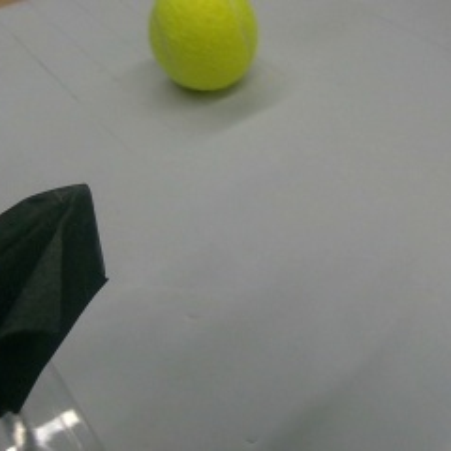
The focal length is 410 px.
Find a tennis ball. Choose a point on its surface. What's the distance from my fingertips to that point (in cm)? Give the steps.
Where the fingertips would meet: at (298, 208), depth ≈ 10.8 cm
Tennis ball: at (203, 31), depth ≈ 22.9 cm
Ahead = object depth - fingertip depth = 22.9 - 10.8 = 12.1 cm
Right of the fingertips ≈ -4.8 cm
Down from the fingertips ≈ -10.5 cm
Straight-line distance = sqrt(ahead^2 + right^2 + down^2) = sqrt(12.1^2 + (-4.8)^2 + (-10.5)^2) = 16.7 cm
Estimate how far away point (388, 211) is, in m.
0.215
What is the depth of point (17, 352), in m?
0.063
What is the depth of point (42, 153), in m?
0.235
